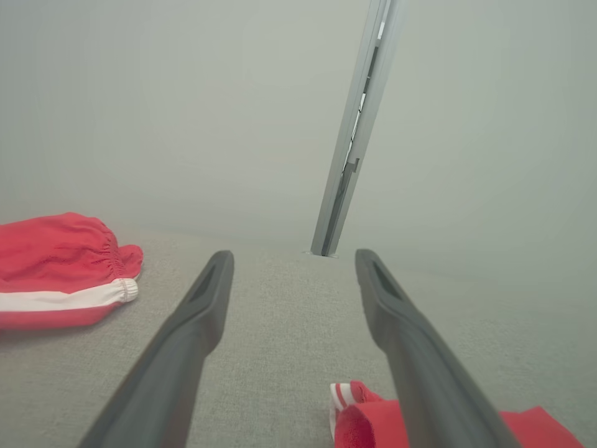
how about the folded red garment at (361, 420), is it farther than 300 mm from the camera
nope
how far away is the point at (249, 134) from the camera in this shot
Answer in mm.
690 mm
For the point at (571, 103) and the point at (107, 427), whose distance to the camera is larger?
the point at (571, 103)
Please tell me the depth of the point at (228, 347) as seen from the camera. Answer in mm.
263 mm
